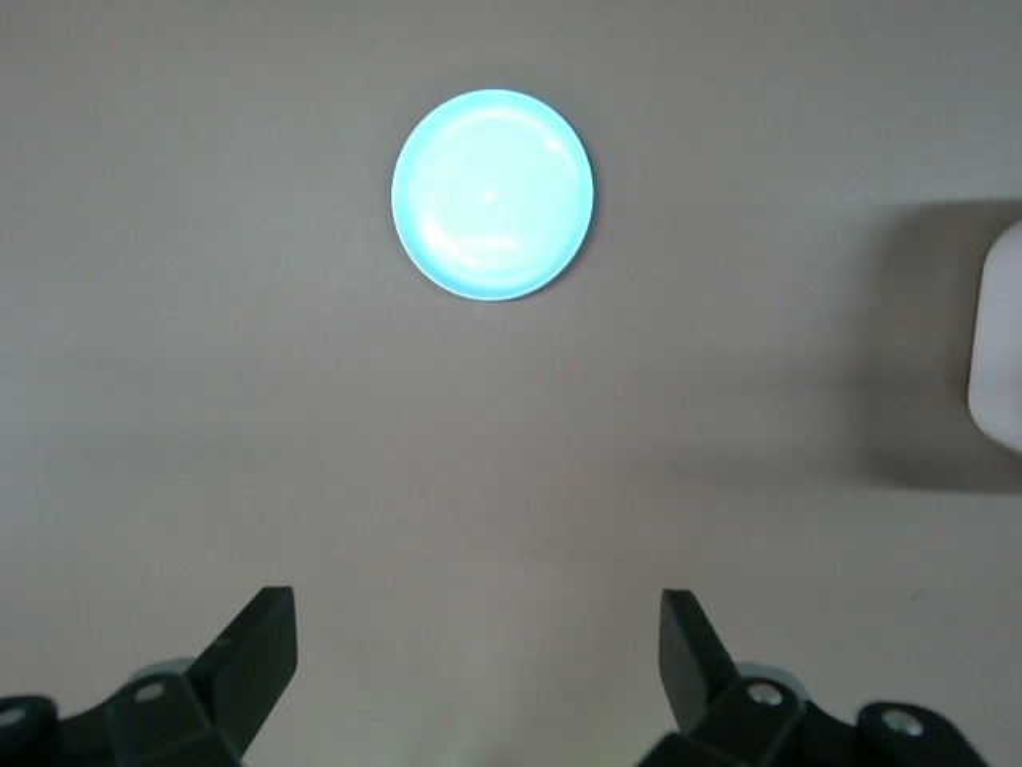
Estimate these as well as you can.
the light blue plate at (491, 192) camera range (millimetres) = 569
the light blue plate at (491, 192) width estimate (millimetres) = 185
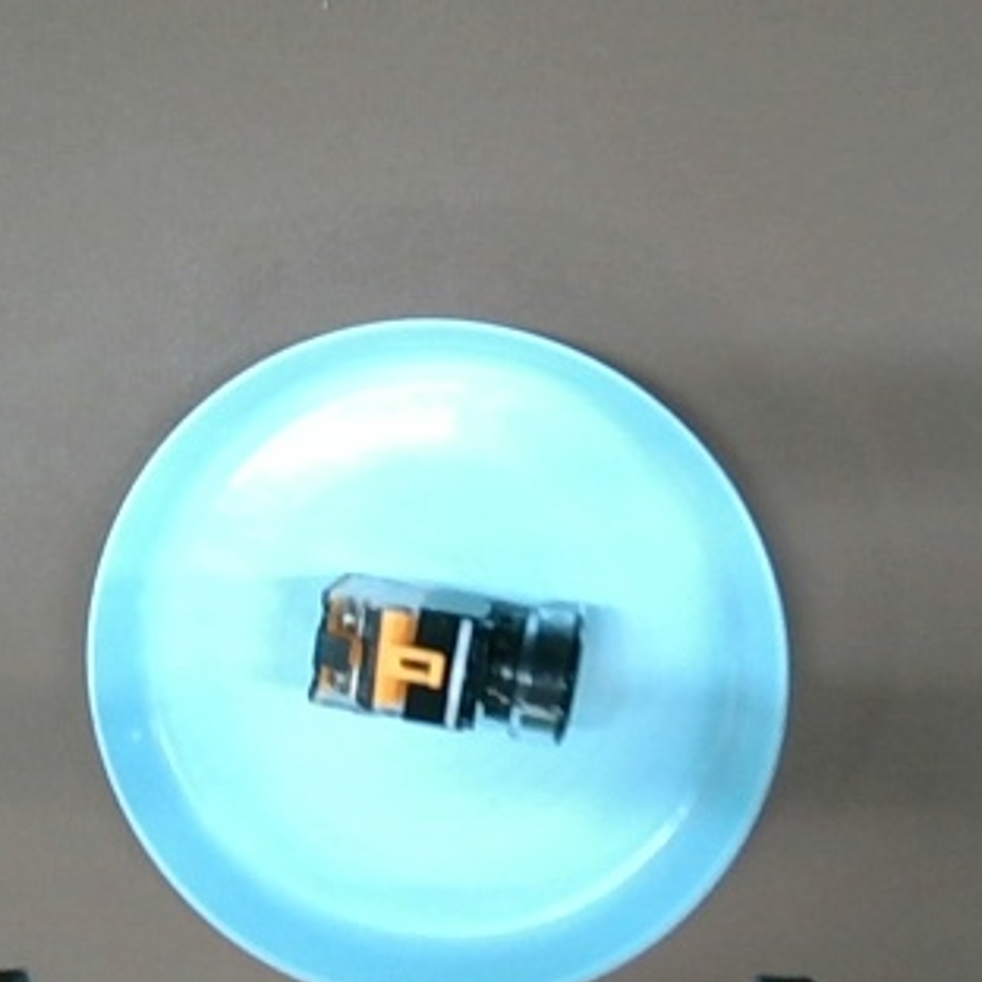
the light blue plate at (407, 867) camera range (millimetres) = 341
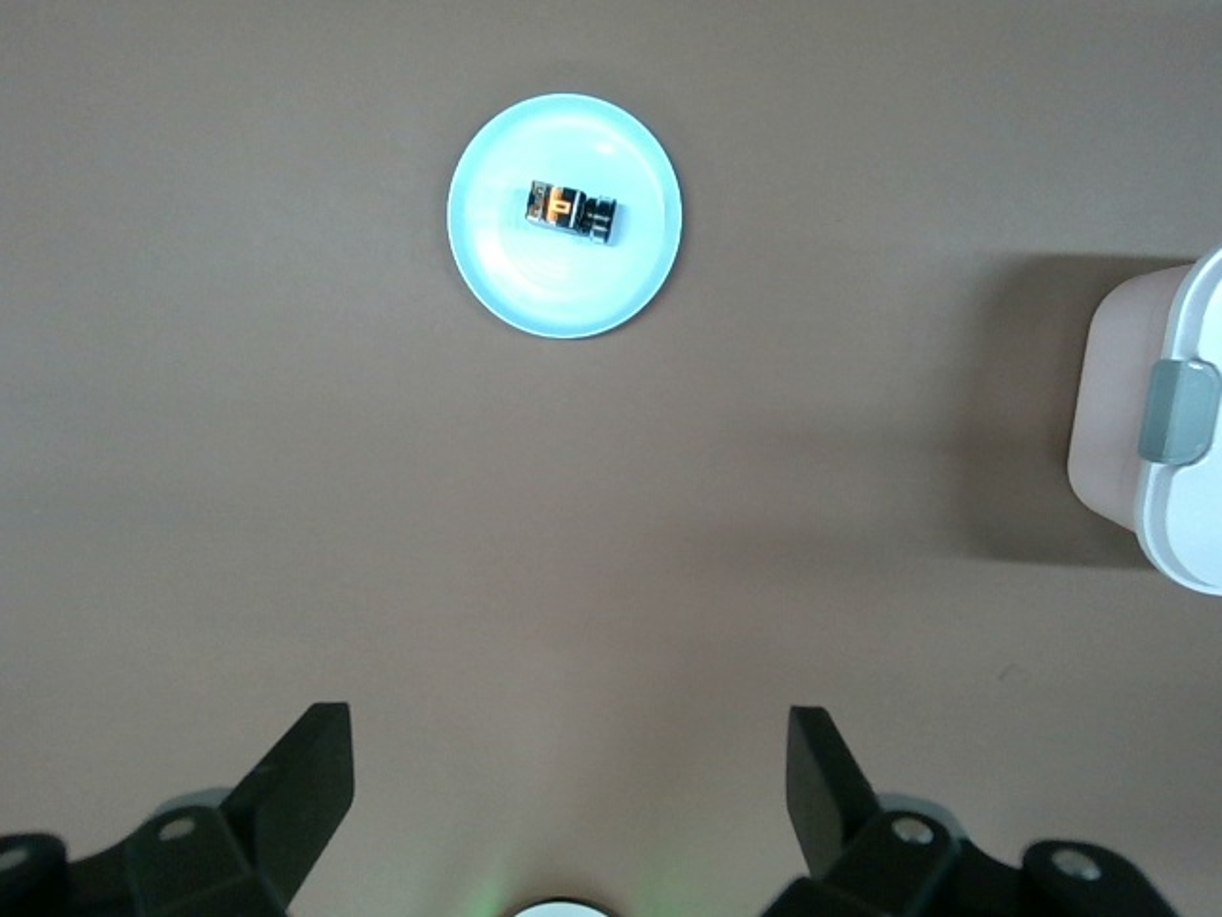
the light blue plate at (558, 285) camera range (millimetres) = 602
